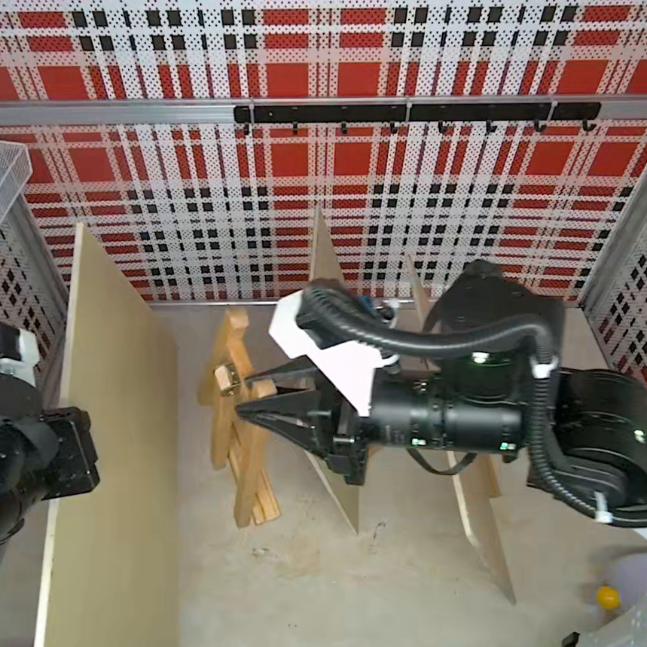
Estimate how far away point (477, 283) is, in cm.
33.4
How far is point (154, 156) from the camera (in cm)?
99.9
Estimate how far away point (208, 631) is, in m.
0.812
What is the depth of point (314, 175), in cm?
103.7
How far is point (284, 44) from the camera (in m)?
0.847
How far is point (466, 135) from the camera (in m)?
0.973
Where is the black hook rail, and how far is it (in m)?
(540, 114), 0.909 m
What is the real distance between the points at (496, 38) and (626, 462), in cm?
76.9
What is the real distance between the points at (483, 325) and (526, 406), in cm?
6.9
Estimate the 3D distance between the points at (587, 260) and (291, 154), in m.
0.677
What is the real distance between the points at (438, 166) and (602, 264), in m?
0.439
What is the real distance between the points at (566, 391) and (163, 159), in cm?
85.8
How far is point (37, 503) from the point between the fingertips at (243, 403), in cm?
17.6
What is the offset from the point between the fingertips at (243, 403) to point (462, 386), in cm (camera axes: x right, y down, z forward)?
14.3, -1.9, -10.6
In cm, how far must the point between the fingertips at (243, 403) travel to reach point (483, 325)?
20.4
